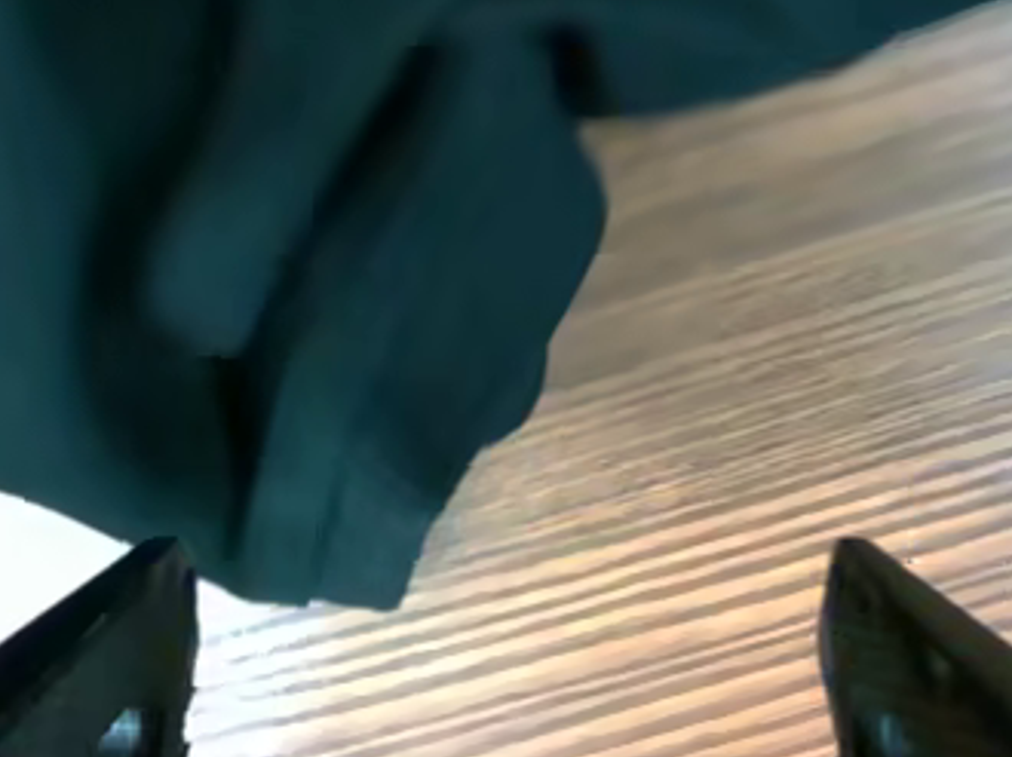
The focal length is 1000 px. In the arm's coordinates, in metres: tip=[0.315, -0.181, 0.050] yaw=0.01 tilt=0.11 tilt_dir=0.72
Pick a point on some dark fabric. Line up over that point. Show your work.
Dark fabric: at (102, 1)
Spot straight below the gripper: (478, 313)
Error right in the picture ≈ -0.050 m
Error up in the picture ≈ 0.045 m
Picture right, in the arm's axes = (cos(yaw), sin(yaw)) = (cos(0.01), sin(0.01)) = (1.000, 0.010)
Picture up, in the arm's axes = (-sin(yaw), cos(yaw)) = (-0.010, 1.000)
Move = error right · picture right + error up · picture up = -0.050 · (1.000, 0.010) + 0.045 · (-0.010, 1.000) = (-0.050, 0.044) m
Target = tip + move = (0.315, -0.181) + (-0.050, 0.044) = (0.265, -0.137) m
Distance to move = √((-0.050)² + 0.044²) = 0.067 m
Lined up before moving (within 0.02 m)? 0.067 ≥ 0.02, so no
